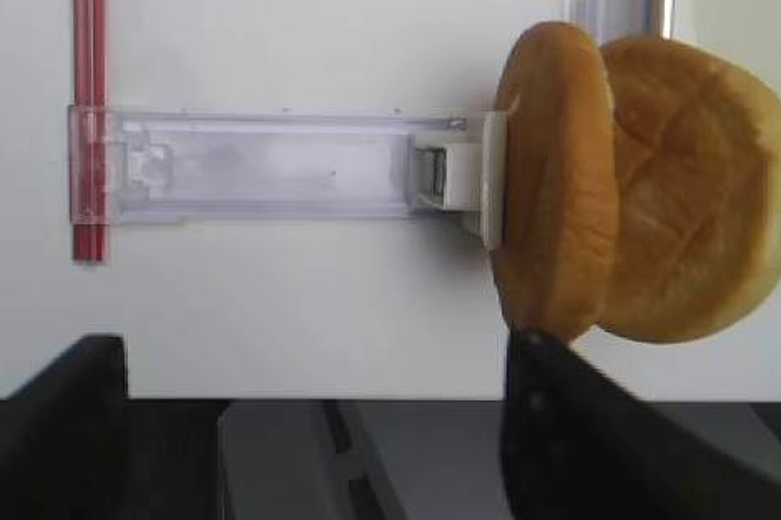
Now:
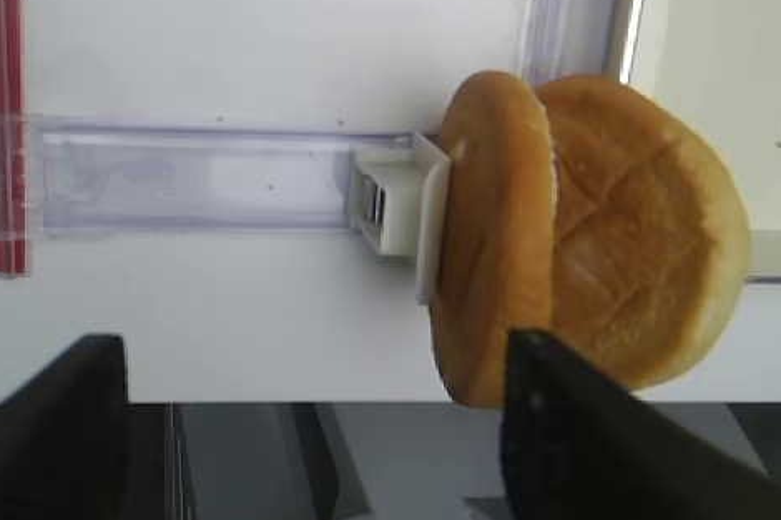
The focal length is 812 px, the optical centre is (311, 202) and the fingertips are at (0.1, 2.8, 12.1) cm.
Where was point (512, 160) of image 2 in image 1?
[566, 75]
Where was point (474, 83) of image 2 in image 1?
[524, 37]
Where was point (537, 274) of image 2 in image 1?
[600, 169]
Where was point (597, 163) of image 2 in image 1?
[648, 108]
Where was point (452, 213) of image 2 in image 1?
[512, 160]
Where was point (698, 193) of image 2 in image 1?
[750, 112]
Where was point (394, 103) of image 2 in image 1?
[447, 94]
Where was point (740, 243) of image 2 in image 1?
out of view
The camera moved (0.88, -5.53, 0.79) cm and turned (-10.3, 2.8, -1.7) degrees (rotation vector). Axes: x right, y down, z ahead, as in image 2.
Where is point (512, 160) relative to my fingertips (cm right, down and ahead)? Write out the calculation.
Match in image 1: (566, 75)
Lens distortion: small
With the camera's turn undone = (566, 75) rotated by (10.3, -2.8, 1.7) degrees = (539, -70)
Shift in y = -70 − 160 = -230 px
Pixels from centre = -70 − 202 = -272 px
Depth = (focal length × move down − pixels from centre × move ahead) / shift = (812 × (-5.53) − (-272) × 0.79) / (-230) = (-4490.36 − (-214.88)) / (-230) = -4275.48 / (-230) = 18.6 cm
Right of the camera = (x − centre x) × depth / focal length = (512 − 311) × 18.6 / 812 = 4.6 cm
Down from the camera = (y − centre y) × depth / focal length = (160 − 202) × 18.6 / 812 = -1.0 cm
From the fingertips = (right, down, depth) − fingertips = (4.6, -1.0, 18.6) − (0.1, 2.8, 12.1) = (4.5, -3.8, 6.5) cm
Would the fingertips close on that exact spot? no
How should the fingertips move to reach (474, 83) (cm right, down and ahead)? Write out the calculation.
Match in image 1: (524, 37)
Lens distortion: small
With the camera's turn undone = (524, 37) rotated by (10.3, -2.8, 1.7) degrees = (499, -113)
Shift in y = -113 − 83 = -196 px
Pixels from centre = -113 − 202 = -315 px
Depth = (focal length × move down − pixels from centre × move ahead) / shift = (812 × (-5.53) − (-315) × 0.79) / (-196) = (-4490.36 − (-248.85)) / (-196) = -4241.51 / (-196) = 21.6 cm
Right of the camera = (x − centre x) × depth / focal length = (474 − 311) × 21.6 / 812 = 4.3 cm
Down from the camera = (y − centre y) × depth / focal length = (83 − 202) × 21.6 / 812 = -3.2 cm
From the fingertips = (right, down, depth) − fingertips = (4.3, -3.2, 21.6) − (0.1, 2.8, 12.1) = (4.2, -6.0, 9.5) cm
Would the fingertips close on that exact spot? no
